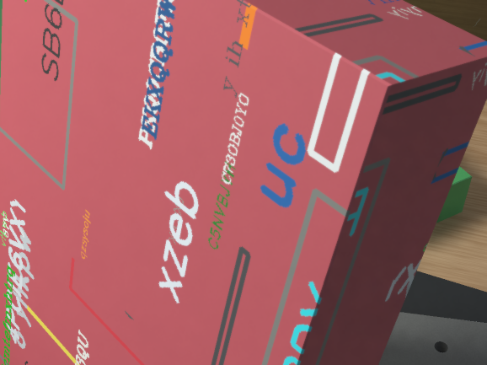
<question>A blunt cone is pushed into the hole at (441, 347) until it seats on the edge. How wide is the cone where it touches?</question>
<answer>around 0.7 cm</answer>
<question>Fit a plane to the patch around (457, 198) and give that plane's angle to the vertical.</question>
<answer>around 0°</answer>
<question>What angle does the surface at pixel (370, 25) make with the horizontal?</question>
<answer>around 13°</answer>
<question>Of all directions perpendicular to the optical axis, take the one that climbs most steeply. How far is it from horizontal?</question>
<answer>around 48°</answer>
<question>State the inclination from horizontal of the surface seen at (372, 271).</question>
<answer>around 90°</answer>
